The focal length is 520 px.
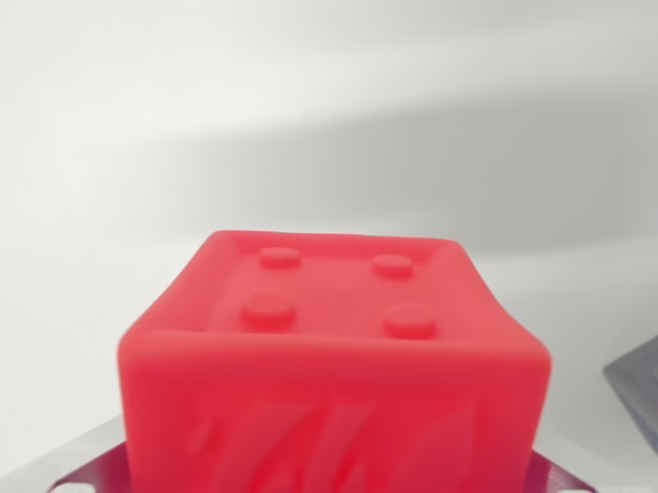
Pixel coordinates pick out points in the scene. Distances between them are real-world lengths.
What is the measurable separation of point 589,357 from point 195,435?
0.218 m

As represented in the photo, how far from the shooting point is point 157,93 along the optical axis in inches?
8.23

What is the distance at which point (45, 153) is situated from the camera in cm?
21.6

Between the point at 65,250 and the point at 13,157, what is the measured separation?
4.3cm

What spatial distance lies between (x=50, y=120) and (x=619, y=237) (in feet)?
0.791

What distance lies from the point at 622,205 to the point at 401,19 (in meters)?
0.120

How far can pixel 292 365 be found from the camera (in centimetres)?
6.7

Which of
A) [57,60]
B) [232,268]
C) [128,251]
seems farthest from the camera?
[128,251]

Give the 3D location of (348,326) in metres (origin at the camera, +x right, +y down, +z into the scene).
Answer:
(0.001, 0.011, 0.072)

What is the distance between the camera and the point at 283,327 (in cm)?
7.1

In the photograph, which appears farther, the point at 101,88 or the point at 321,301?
the point at 101,88

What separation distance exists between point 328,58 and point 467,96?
0.187 feet

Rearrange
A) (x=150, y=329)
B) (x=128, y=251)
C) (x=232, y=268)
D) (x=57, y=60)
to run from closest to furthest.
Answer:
(x=150, y=329) → (x=232, y=268) → (x=57, y=60) → (x=128, y=251)

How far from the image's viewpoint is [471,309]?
0.079m

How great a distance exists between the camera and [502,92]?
208mm

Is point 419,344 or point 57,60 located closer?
point 419,344

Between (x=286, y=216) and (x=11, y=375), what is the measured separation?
15.2cm

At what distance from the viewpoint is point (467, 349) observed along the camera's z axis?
6.9 cm

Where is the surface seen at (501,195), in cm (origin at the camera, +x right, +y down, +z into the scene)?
(6.9, -2.2, 21.9)

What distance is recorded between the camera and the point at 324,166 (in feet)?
0.711

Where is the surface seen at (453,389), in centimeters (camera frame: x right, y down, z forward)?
(1.5, 1.9, 6.9)

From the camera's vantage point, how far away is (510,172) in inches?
8.53

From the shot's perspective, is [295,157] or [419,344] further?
[295,157]
